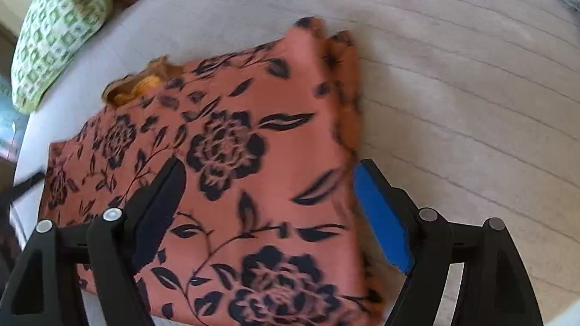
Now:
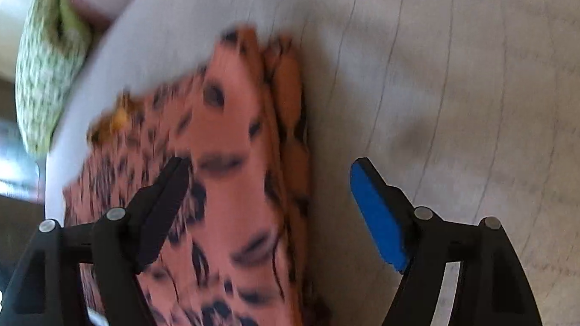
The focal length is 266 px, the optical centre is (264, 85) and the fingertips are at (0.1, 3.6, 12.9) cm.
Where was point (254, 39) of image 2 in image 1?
[322, 29]
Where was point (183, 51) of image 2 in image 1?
[231, 33]
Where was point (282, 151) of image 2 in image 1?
[343, 119]
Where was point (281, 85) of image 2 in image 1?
[344, 67]
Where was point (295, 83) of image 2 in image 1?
[354, 69]
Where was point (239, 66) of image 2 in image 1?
[308, 47]
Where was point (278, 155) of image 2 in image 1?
[343, 119]
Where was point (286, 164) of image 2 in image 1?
[345, 130]
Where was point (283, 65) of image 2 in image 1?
[347, 52]
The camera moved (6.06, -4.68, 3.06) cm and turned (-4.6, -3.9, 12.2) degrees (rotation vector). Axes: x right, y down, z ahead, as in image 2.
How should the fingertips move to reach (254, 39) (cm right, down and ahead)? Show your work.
Same point in image 1: (322, 29)
Lens distortion: small
Without the rotation = (322, 29) rotated by (4.6, 3.9, -12.2) degrees = (327, -8)
Parallax in x = 327 - 254 = 73 px
Pixels from centre = 327 - 264 = 63 px
Depth = (focal length · move right - pixels from centre · move ahead) / parallax = (266 · 6.06 - 63 · 3.06) / 73 = (1611.96 - 192.78) / 73 = 1419.18 / 73 = 19.4 cm
Right of the camera = (x - centre x) · depth / focal length = (254 - 264) · 19.4 / 266 = -0.7 cm
Down from the camera = (y - centre y) · depth / focal length = (39 - 85) · 19.4 / 266 = -3.4 cm
Offset = (right, down, depth) - fingertips = (-0.7, -3.4, 19.4) - (0.1, 3.6, 12.9) = (-0.8, -7.0, 6.5) cm
Between the fingers? no
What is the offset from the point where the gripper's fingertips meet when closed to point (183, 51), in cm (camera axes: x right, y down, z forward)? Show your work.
Same point in image 1: (231, 33)
Lens distortion: small
Without the rotation = (231, 33) rotated by (4.6, 3.9, -12.2) degrees = (236, 17)
Parallax in x = 236 - 183 = 53 px
Pixels from centre = 236 - 264 = -28 px
Depth = (focal length · move right - pixels from centre · move ahead) / parallax = (266 · 6.06 - (-28) · 3.06) / 53 = (1611.96 - (-85.68)) / 53 = 1697.64 / 53 = 32.0 cm
Right of the camera ≈ -10.2 cm
Down from the camera ≈ -4.2 cm
Offset = (right, down, depth) - fingertips = (-10.2, -4.2, 32.0) - (0.1, 3.6, 12.9) = (-10.3, -7.8, 19.1) cm
Between the fingers? no
